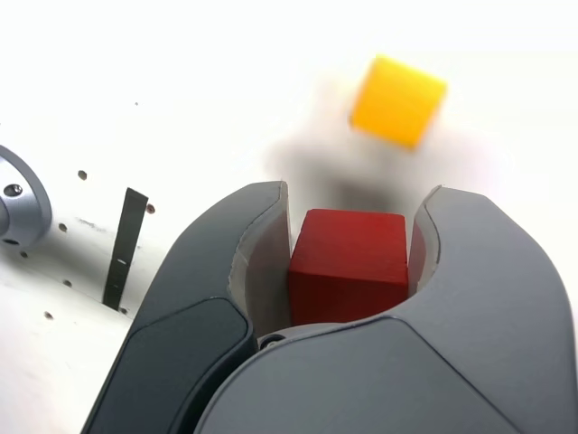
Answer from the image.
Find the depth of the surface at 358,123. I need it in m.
Looks like 0.20 m.
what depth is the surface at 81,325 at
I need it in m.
0.39 m.
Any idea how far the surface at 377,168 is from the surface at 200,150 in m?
approx 0.13 m
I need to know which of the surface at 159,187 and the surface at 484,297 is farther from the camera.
It would be the surface at 159,187.
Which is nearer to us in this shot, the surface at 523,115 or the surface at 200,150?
Going with the surface at 523,115.
